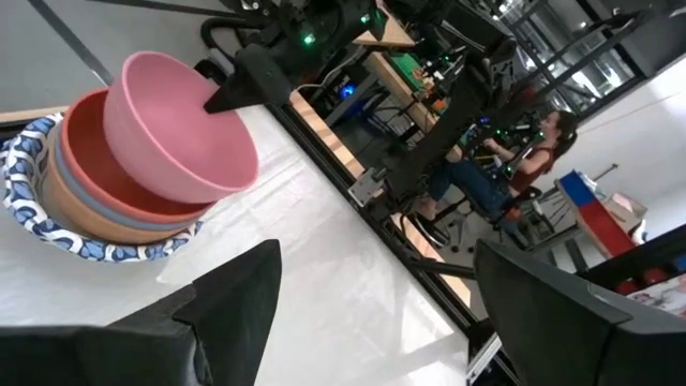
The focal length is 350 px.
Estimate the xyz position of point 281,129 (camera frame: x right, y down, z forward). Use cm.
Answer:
(-14.9, -15.2, 80.2)

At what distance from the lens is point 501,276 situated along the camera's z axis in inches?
3.55

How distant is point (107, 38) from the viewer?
5.640 ft

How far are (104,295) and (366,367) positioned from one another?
391 mm

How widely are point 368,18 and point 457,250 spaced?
9.926ft

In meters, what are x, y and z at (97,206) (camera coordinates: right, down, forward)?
(-0.217, 0.010, 0.300)

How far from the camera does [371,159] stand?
288.1 centimetres

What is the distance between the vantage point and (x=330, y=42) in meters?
0.352

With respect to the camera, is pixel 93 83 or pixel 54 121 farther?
pixel 93 83

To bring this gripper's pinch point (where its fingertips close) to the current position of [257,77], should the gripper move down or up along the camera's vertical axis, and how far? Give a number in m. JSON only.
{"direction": "up", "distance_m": 0.126}

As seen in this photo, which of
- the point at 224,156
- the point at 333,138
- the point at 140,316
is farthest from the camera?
the point at 333,138

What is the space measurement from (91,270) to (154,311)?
381 mm

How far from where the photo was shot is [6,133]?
0.360 m

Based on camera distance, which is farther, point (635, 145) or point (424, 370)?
point (635, 145)

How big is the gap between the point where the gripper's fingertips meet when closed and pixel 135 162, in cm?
25.9

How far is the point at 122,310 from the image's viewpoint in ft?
1.180

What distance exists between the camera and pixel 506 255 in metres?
0.091

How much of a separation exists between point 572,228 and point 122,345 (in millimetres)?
4164

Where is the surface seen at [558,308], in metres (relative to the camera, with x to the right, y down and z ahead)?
(0.043, 0.023, 0.070)

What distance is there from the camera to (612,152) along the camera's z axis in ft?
11.841

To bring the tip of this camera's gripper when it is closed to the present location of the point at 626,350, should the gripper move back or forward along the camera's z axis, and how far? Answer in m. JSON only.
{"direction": "back", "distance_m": 0.054}

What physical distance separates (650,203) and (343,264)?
4220 mm

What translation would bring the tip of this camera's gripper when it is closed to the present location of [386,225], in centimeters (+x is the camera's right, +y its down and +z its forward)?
(9.0, 5.6, 74.5)

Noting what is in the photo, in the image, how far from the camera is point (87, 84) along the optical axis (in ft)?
4.870

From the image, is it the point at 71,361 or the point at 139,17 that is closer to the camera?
the point at 71,361

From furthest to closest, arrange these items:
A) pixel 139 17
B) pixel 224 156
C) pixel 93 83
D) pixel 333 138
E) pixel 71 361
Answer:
pixel 139 17 → pixel 93 83 → pixel 333 138 → pixel 224 156 → pixel 71 361
